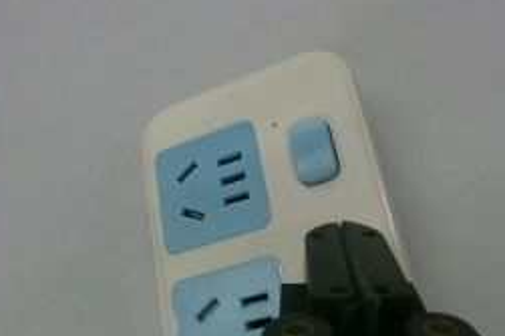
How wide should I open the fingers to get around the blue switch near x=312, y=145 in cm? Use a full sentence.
The width across the blue switch near x=312, y=145 works out to 1.1 centimeters.
